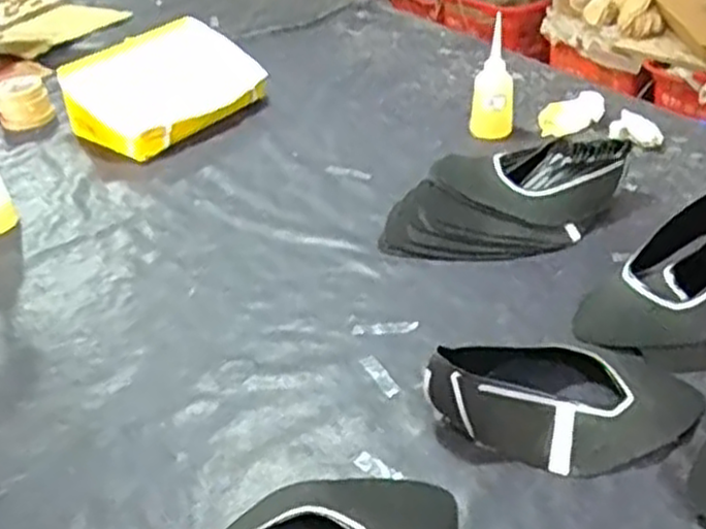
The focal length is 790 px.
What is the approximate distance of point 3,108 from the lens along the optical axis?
4.450 feet

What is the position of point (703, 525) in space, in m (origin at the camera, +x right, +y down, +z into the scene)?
(0.289, 0.216, 0.648)

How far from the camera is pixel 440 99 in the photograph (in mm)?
1383

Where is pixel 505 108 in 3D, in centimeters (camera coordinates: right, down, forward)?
(22.9, -23.4, 118.3)

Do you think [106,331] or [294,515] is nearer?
[294,515]

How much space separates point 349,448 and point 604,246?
1.465 ft

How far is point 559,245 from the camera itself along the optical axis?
38.75 inches

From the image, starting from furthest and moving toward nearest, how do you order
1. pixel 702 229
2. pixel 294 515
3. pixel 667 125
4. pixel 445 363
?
pixel 667 125, pixel 702 229, pixel 445 363, pixel 294 515

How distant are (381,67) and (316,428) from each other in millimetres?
898

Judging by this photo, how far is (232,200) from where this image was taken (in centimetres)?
111.5

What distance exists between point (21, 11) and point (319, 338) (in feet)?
3.747

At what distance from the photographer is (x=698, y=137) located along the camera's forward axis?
1180 millimetres

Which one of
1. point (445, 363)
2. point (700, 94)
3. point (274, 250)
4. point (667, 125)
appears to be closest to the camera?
point (445, 363)

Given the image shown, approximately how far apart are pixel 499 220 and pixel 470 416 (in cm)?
32.3

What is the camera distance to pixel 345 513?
65.0 cm

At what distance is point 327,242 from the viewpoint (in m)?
1.025

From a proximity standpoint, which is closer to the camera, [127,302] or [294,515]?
[294,515]

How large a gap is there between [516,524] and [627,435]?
0.448ft

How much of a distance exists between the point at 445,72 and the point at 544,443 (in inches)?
36.57

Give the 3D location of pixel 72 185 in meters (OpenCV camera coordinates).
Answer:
(-0.409, -0.116, 1.160)

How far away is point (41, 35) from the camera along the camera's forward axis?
5.510 ft

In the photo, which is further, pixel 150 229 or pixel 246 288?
pixel 150 229

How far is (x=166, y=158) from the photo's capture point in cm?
121.4
